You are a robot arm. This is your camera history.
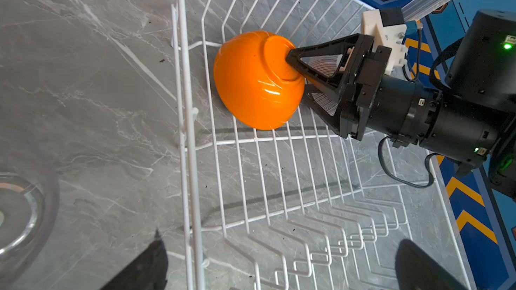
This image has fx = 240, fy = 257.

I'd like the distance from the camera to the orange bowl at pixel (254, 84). 24.1 centimeters
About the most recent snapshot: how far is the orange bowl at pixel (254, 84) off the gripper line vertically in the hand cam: up by 1.0 centimeters
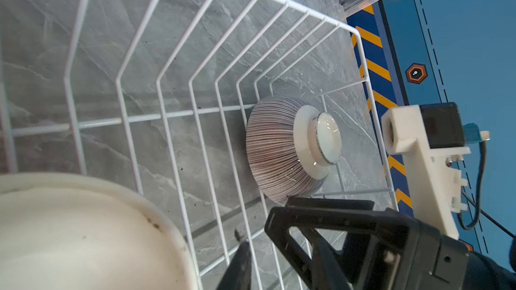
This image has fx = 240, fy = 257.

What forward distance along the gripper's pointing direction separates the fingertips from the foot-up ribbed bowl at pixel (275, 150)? 11.5 centimeters
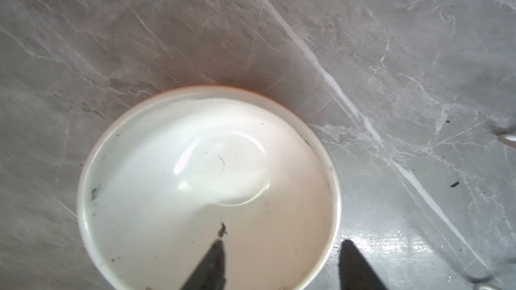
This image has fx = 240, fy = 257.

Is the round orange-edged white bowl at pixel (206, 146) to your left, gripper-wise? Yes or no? yes
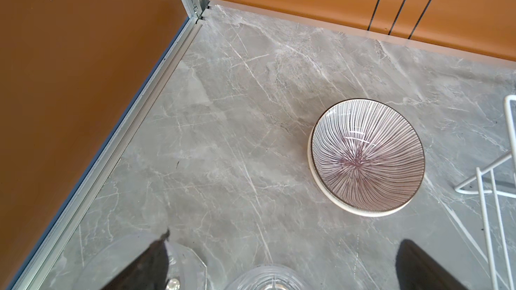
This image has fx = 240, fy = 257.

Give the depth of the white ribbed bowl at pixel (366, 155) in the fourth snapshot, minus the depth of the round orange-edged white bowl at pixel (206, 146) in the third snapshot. 14.1 centimeters
